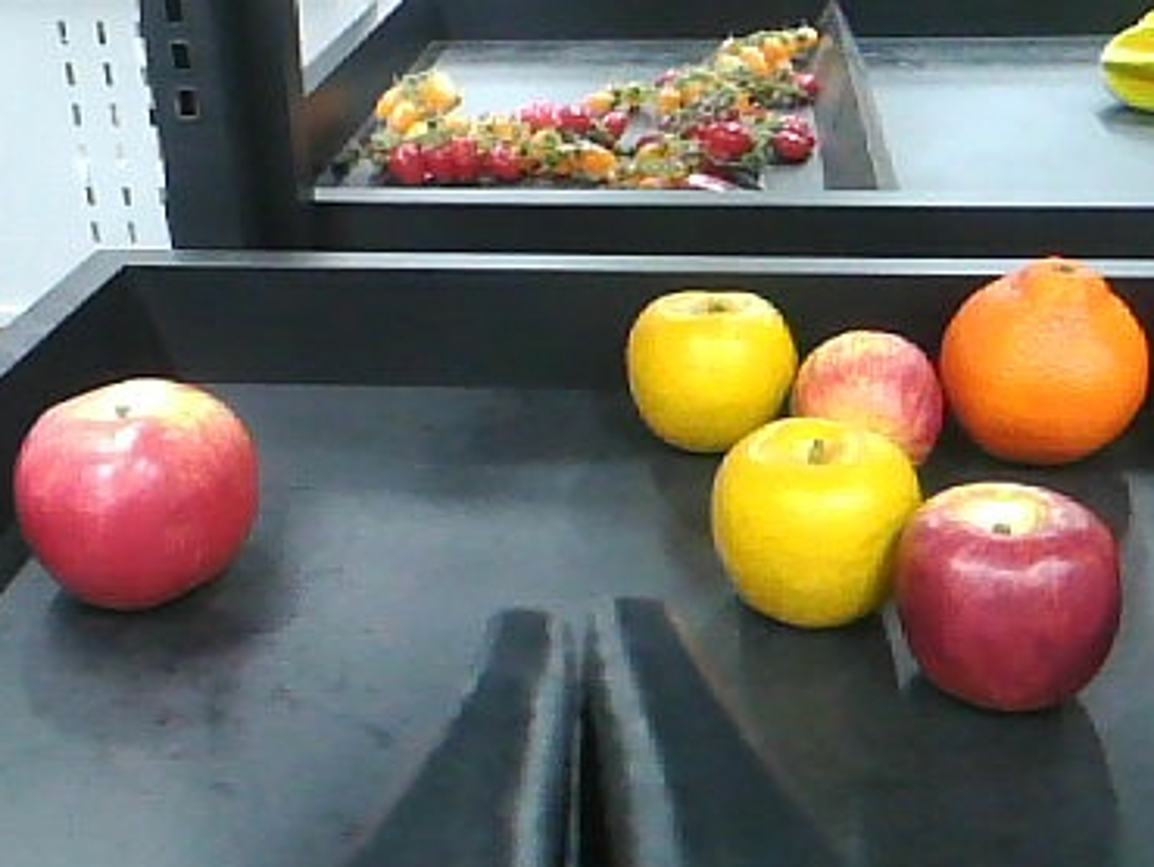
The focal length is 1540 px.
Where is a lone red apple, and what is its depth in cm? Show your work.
Location: (138, 494)
Edges: (24, 532), (258, 454)
Span in the image = sqrt((258 - 24)^2 + (532 - 454)^2) = 247 px
Real span ≈ 9.6 cm
Distance from the camera = focal length * real span / span in the image = 1540 * 9.6 / 247 = 59.9 cm
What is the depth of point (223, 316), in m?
0.849
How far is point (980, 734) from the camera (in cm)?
55.8
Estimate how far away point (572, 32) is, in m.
1.595
